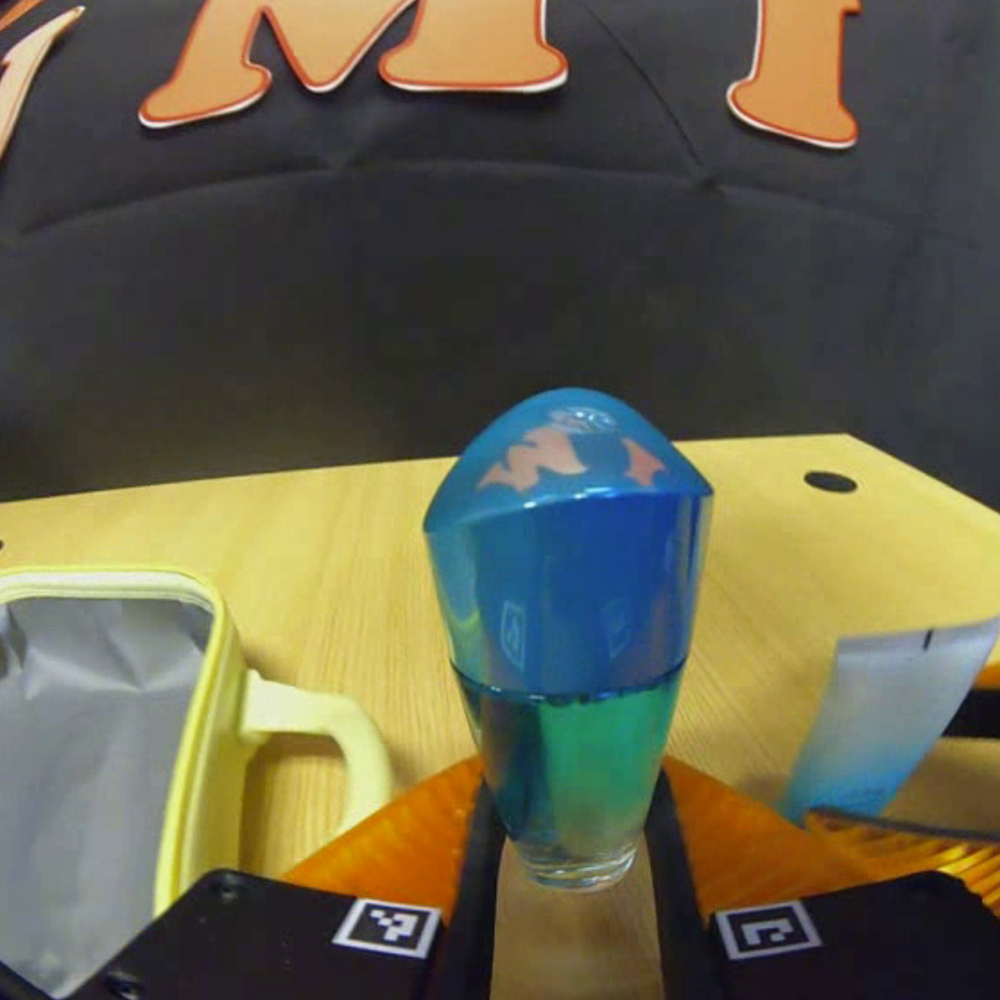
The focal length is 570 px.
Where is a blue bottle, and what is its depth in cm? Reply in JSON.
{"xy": [568, 511], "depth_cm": 6.7}
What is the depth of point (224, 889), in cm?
6.0
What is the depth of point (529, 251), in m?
0.458
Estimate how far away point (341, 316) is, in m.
0.456
